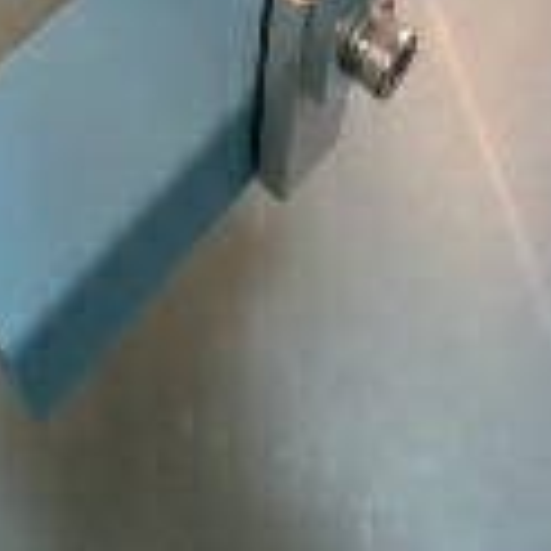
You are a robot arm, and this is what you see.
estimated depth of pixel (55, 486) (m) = 0.171
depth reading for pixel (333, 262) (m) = 0.207
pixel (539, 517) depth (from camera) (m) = 0.189
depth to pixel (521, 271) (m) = 0.215
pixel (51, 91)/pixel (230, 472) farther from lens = pixel (230, 472)
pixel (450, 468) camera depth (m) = 0.190
